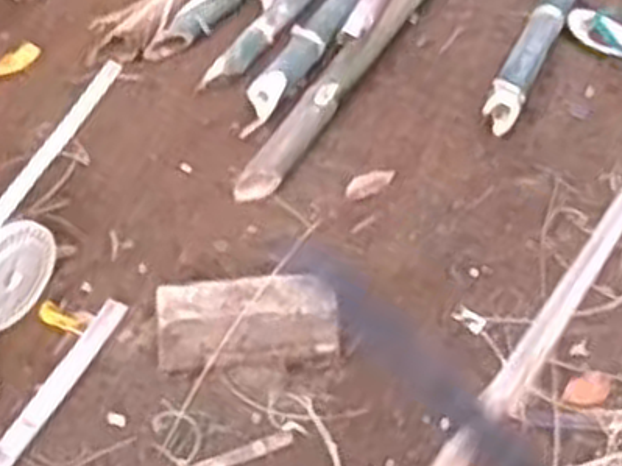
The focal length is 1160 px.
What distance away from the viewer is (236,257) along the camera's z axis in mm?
1992

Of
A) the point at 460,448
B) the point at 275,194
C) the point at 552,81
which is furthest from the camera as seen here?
the point at 552,81

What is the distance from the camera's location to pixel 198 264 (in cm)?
198.2

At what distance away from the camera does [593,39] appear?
7.746ft

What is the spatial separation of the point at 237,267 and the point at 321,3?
26.25 inches

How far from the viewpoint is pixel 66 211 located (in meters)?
2.001

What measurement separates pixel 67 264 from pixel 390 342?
556 mm

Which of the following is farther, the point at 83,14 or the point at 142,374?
the point at 83,14

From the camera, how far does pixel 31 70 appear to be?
228.6cm

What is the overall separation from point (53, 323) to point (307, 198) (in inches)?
19.43

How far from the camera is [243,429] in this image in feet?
5.817

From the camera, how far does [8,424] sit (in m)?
1.762

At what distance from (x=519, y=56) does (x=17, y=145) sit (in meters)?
0.971

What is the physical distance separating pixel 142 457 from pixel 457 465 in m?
1.279

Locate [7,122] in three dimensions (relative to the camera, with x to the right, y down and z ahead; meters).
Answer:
(-0.578, -0.210, 2.211)

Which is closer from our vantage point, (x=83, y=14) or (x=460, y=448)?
(x=460, y=448)

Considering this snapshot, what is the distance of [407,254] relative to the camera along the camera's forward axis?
6.547 ft

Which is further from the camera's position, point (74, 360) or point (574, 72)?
point (574, 72)

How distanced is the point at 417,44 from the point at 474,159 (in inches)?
12.71

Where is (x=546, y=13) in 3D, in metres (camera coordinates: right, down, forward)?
(0.472, -0.441, 2.320)

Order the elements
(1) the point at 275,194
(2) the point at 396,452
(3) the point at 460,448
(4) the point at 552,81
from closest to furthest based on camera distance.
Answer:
(3) the point at 460,448, (2) the point at 396,452, (1) the point at 275,194, (4) the point at 552,81

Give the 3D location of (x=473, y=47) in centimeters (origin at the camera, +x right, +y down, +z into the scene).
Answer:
(32.8, -37.5, 234.1)

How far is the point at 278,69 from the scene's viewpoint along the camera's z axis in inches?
85.97
